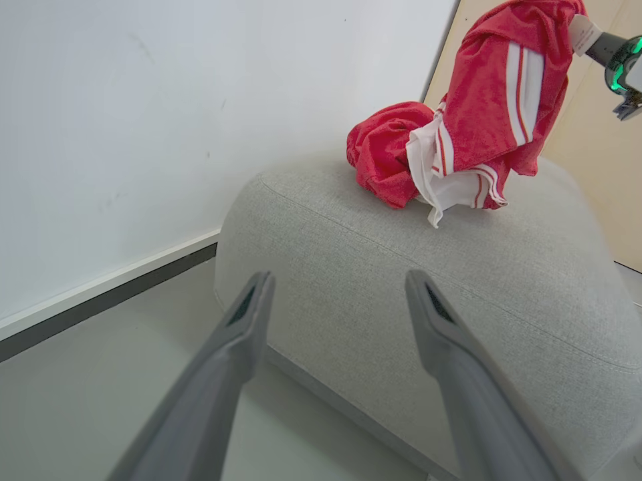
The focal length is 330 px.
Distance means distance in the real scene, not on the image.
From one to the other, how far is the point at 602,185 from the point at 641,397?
1.36 meters

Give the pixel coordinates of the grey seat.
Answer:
(438, 280)

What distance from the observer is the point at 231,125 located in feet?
2.18

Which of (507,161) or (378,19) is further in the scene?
(378,19)

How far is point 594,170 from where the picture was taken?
1280mm

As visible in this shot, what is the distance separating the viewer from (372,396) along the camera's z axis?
0.40 m

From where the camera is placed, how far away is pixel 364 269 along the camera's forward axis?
0.37m

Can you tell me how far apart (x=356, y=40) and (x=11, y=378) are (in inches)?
40.33

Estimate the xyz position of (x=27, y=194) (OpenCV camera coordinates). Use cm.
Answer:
(-37.7, -5.9, 41.7)

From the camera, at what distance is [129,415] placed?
0.45 m

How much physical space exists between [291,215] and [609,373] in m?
0.37

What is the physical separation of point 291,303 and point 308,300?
28 millimetres

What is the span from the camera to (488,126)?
1.040 feet

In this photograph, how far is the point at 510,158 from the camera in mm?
346

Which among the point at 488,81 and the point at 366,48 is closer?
the point at 488,81

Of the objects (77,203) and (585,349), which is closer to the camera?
(585,349)

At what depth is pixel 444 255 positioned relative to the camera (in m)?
0.36

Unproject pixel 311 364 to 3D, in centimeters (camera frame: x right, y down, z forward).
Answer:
(-1.3, 17.1, 43.8)
